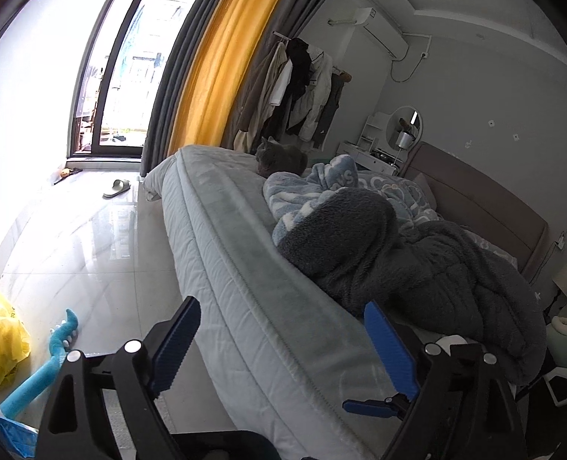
Tell me the distance from the viewpoint to point (225, 89). Give it in cm. Return JSON.
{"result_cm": 146.6}
What distance separates point (225, 260) from the camera? Give it in cm. Return JSON.
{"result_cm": 39.7}
quick check: point (251, 136) or point (151, 194) closer to cam? Return JSON.
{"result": "point (151, 194)"}
Is point (337, 148) more remote from the camera than point (466, 256)? Return JSON.
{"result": true}
Judging from the image, how far is point (251, 136) from point (466, 256)? Give it in cm. Return JSON.
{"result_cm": 153.3}
